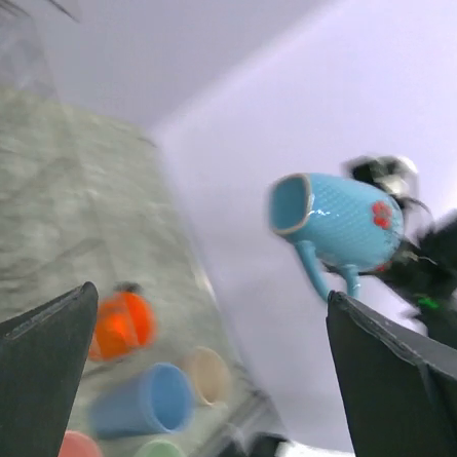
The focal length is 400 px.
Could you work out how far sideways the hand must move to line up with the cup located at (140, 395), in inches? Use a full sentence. The sideways correction needed to align the end effector with the cup located at (140, 395) is 4.0 in to the left.
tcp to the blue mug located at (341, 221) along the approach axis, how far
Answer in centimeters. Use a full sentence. Counting only the direction the gripper points, the blue mug located at (341, 221) is ahead of the jaw tips by 14.3 cm.
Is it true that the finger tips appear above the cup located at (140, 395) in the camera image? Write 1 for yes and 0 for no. 1.
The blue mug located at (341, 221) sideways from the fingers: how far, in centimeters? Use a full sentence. Centering the tool tip on the blue mug located at (341, 221) calls for a sideways translation of 9.6 cm to the right.
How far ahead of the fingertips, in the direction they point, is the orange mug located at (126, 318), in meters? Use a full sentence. The forward offset of the orange mug located at (126, 318) from the gripper's fingertips along the gripper's pointing direction is 0.202 m.
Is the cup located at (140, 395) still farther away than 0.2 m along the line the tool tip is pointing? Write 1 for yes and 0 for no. 0
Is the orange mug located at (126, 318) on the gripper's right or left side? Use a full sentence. The lateral correction needed for the orange mug located at (126, 318) is to the left.
